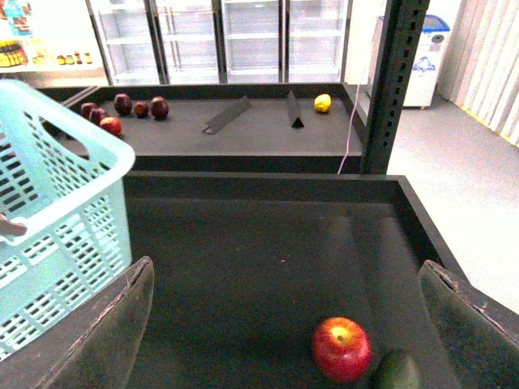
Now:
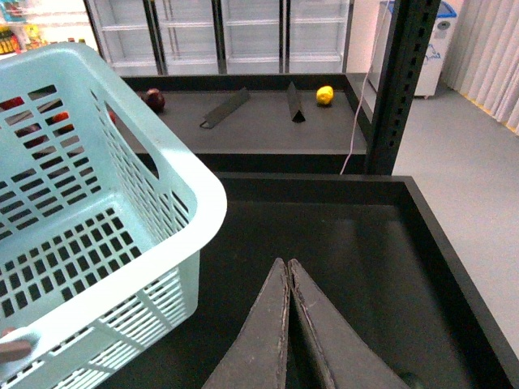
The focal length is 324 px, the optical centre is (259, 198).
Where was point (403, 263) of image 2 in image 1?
[397, 256]
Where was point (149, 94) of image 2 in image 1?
[154, 102]
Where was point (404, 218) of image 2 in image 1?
[398, 214]
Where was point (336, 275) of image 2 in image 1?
[333, 266]
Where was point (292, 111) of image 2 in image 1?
[291, 118]
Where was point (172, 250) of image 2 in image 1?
moved
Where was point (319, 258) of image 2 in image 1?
[317, 252]
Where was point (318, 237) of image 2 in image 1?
[316, 233]
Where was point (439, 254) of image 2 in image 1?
[429, 244]
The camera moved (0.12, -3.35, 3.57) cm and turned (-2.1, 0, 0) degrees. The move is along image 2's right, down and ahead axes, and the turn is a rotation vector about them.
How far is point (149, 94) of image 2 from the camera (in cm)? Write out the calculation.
Same point in image 1: (154, 102)
Lens distortion: small
Without the rotation = (154, 102) rotated by (2.1, 0, 0) degrees = (153, 89)
Disparity in y = 89 − 94 = -5 px, too small to triangulate
Depth ≈ 126.4 cm
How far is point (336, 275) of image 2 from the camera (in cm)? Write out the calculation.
Same point in image 1: (333, 266)
Lens distortion: small
Without the rotation = (333, 266) rotated by (2.1, 0, 0) degrees = (332, 254)
Disparity in y = 254 − 275 = -21 px
Pixels from centre = 254 − 198 = 56 px
Depth = (focal length × move down − pixels from centre × move ahead) ÷ disparity = (324 × (-3.35) − 56 × 3.57) ÷ (-21) = (-1085.4 − 199.92) ÷ (-21) = -1285.32 ÷ (-21) = 61.2 cm
